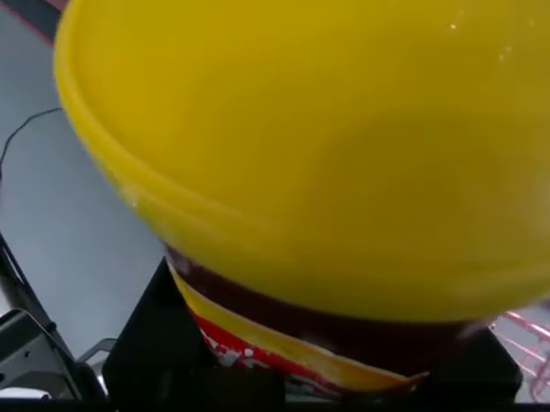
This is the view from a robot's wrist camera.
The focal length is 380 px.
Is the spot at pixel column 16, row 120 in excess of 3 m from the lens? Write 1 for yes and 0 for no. 0
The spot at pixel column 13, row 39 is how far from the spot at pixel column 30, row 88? 0.35 m
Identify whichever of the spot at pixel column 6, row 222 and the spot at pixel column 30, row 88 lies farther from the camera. the spot at pixel column 30, row 88
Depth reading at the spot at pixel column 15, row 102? 1.53 m
